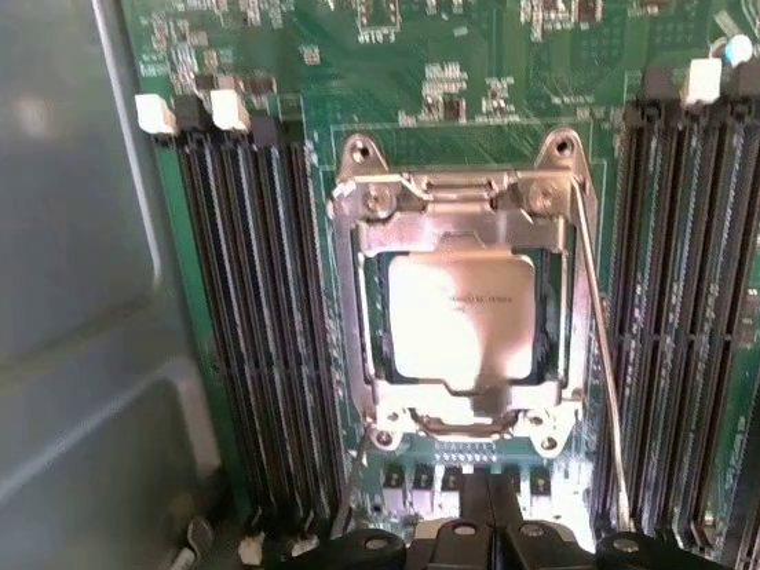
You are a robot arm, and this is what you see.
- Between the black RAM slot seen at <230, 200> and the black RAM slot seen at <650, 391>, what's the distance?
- 13.8 cm
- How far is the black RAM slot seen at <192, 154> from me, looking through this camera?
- 15.2 cm
